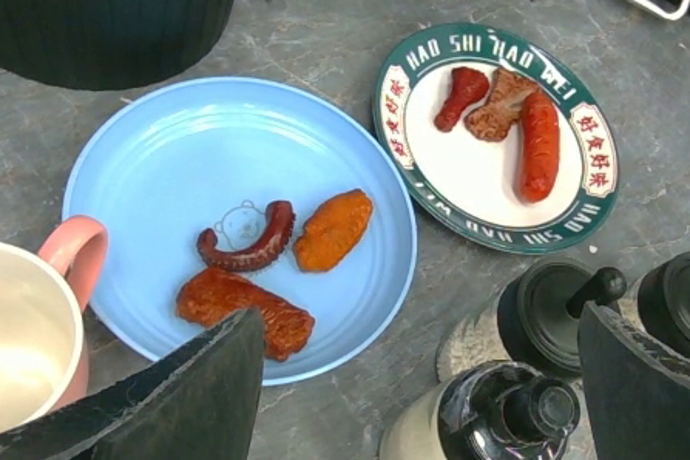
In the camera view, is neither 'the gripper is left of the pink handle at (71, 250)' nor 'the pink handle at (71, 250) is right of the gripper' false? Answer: no
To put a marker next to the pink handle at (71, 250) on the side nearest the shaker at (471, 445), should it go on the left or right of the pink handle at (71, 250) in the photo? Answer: right
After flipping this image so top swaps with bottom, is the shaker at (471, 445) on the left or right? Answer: right
